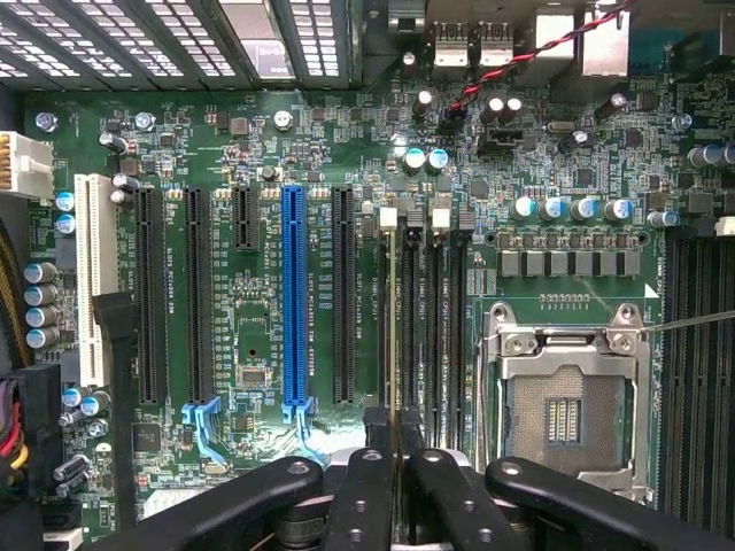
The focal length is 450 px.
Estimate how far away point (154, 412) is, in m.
0.197
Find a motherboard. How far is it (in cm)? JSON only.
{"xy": [330, 255], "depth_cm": 19.4}
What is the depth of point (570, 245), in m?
0.194
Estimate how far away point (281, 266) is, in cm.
19.4
